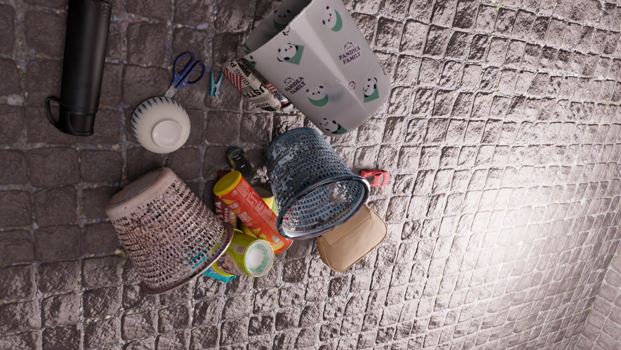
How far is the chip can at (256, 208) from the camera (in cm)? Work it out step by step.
Edges: (221, 177), (288, 247)
Physical span across the line of sight ≈ 21.9 cm
Span in the image = √((288 - 221)² + (247 - 177)²) = 97 px
Focal length ≈ 450 px
Distance from the camera = focal length · physical span / span in the image = 450 · 21.9 / 97 = 101.6 cm
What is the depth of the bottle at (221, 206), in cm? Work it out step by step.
Edges: (227, 169), (234, 228)
Physical span across the line of sight ≈ 13.9 cm
Span in the image = √((234 - 227)² + (228 - 169)²) = 59 px
Distance from the camera = focal length · physical span / span in the image = 450 · 13.9 / 59 = 106.0 cm
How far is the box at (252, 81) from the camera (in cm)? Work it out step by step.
Edges: (226, 61), (280, 109)
Physical span across the line of sight ≈ 15.8 cm
Span in the image = √((280 - 226)² + (109 - 61)²) = 72 px
Distance from the camera = focal length · physical span / span in the image = 450 · 15.8 / 72 = 98.8 cm
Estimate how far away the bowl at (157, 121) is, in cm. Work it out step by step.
Edges: (130, 124), (190, 124)
Physical span across the line of sight ≈ 12.2 cm
Span in the image = 190 - 130 = 60 px
Distance from the camera = focal length · physical span / span in the image = 450 · 12.2 / 60 = 91.5 cm
